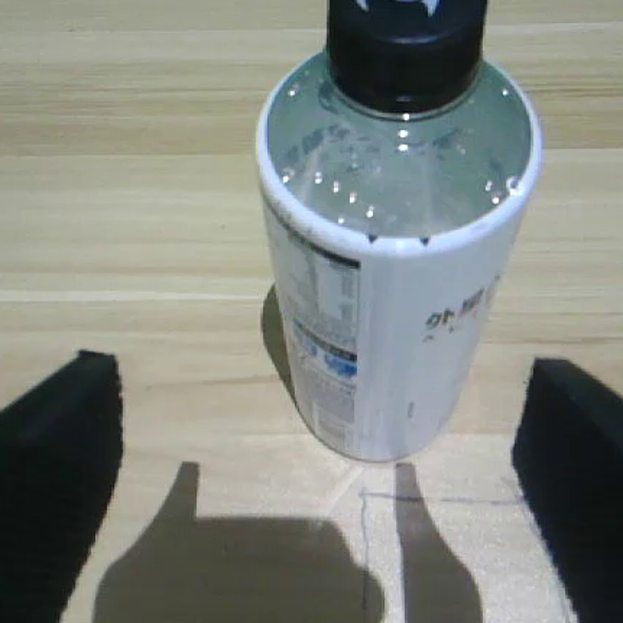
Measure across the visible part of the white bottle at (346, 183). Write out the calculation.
True size ≈ 6.1 cm
Edge pixels: (256, 150), (512, 244)
Size in the image = √((512 − 256)² + (244 − 150)²) = 273 px
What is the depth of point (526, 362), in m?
0.289
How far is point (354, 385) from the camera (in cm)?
20.5
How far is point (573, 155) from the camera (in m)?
0.346
